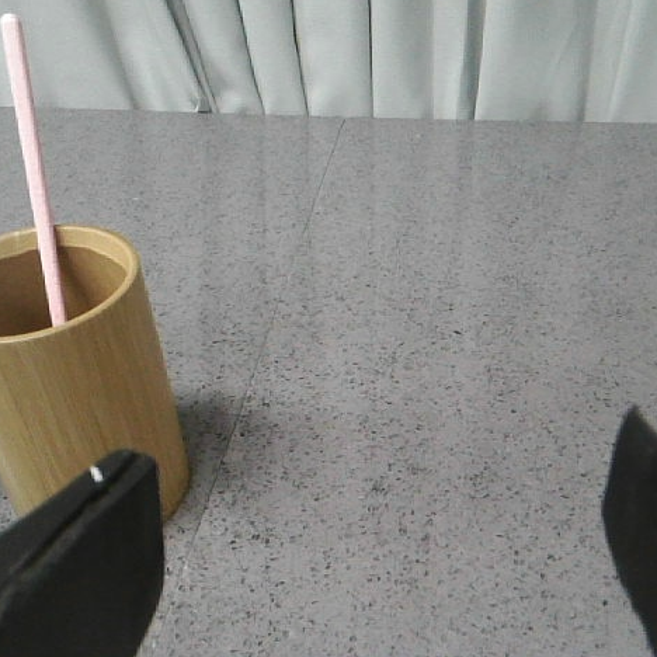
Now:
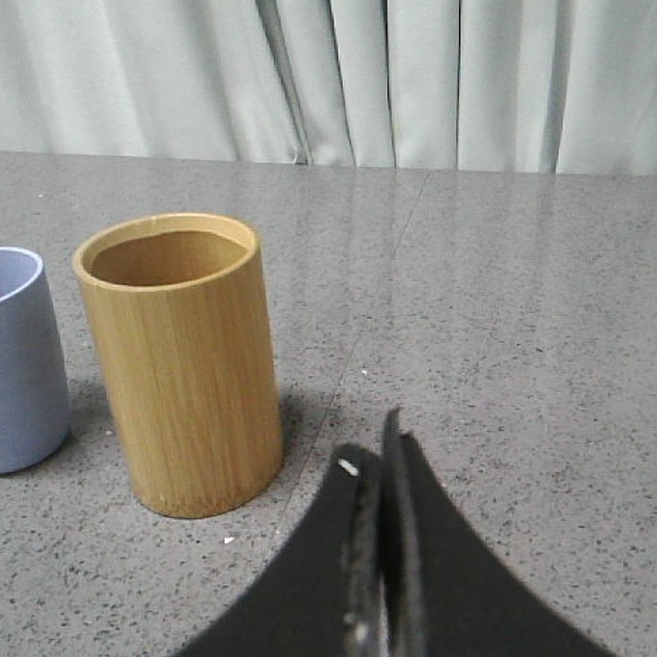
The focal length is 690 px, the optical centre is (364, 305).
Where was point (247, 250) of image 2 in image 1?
[126, 273]
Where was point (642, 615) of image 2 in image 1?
[558, 632]
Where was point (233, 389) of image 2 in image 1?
[122, 430]
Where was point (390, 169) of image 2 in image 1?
[302, 117]
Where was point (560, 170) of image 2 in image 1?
[479, 116]
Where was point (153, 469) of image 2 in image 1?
hidden
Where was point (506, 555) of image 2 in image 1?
[424, 575]
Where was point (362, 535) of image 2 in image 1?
on the gripper
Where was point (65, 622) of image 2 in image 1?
out of view
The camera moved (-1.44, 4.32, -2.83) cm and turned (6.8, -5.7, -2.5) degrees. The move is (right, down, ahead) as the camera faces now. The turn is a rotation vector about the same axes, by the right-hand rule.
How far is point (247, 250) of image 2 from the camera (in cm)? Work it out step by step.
Match in image 1: (126, 273)
Lens distortion: small
Corrected for the turn = (126, 273) rotated by (-6.8, 5.7, 2.5) degrees = (200, 346)
Shift in y = 346 - 250 = 96 px
Pixels from centre = 346 - 305 = 41 px
Depth = (focal length × move down - pixels from centre × move ahead) / shift = (690 × 4.32 - 41 × (-2.83)) / 96 = (2980.8 - (-116.03)) / 96 = 3096.83 / 96 = 32.3 cm
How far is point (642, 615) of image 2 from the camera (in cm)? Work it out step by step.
Match in image 1: (558, 632)
Lens distortion: small
Corrected for the turn = (558, 632) rotated by (-6.8, 5.7, 2.5) degrees = (633, 764)
Shift in y = 764 - 615 = 149 px
Pixels from centre = 764 - 305 = 459 px
Depth = (focal length × move down - pixels from centre × move ahead) / shift = (690 × 4.32 - 459 × (-2.83)) / 149 = (2980.8 - (-1298.97)) / 149 = 4279.77 / 149 = 28.7 cm
